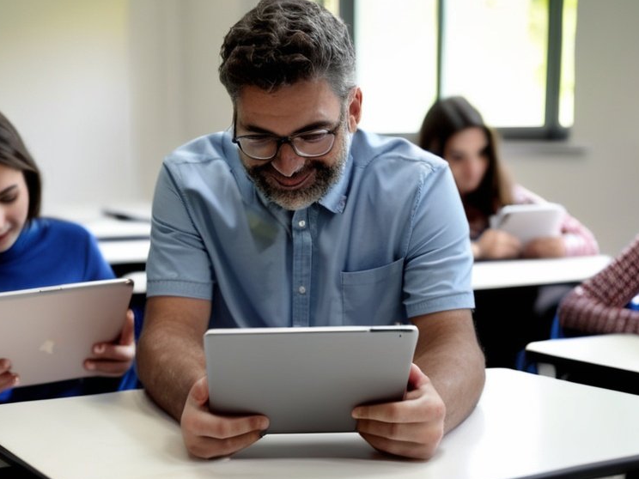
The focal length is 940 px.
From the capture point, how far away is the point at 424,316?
1.61 metres

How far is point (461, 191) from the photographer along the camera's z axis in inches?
141

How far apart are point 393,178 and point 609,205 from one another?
3.37m

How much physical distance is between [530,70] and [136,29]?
2.54 m

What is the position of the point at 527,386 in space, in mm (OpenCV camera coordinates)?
(358, 253, 1630)

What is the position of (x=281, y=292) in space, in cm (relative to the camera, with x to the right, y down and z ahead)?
(-7, 9, 167)

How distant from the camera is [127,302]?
1.75 meters

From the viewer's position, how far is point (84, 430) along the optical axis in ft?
4.52

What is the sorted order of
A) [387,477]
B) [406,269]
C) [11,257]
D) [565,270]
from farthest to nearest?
[565,270] > [11,257] > [406,269] > [387,477]

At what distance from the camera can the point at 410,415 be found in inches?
48.1

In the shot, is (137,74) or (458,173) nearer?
(458,173)

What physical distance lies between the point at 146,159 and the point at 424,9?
2.09 m

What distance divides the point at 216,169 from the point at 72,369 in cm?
47

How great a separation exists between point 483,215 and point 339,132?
2114 millimetres

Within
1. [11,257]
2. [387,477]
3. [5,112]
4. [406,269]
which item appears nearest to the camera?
[387,477]

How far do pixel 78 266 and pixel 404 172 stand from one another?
0.87m

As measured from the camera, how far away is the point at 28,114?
569 cm

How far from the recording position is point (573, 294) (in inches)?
103

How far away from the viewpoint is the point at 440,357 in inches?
58.2

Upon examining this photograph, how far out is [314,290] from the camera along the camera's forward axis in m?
1.69

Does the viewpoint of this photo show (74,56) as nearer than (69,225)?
No

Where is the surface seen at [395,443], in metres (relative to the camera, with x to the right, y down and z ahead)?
(0.10, 0.27, 1.24)
